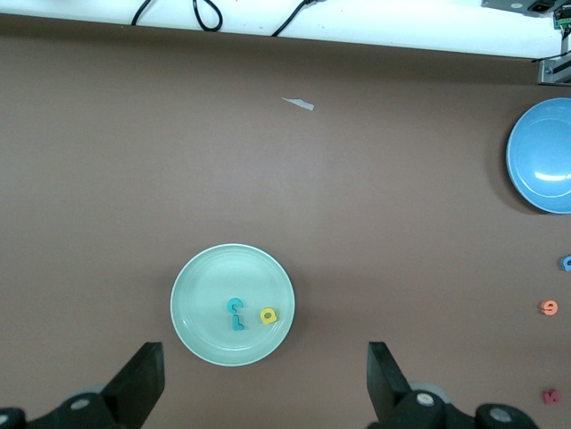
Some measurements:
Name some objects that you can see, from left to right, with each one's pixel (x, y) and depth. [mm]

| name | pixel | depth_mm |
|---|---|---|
| mint green plate | [202, 319] | 572 |
| blue plate | [539, 145] | 594 |
| red letter | [552, 396] | 605 |

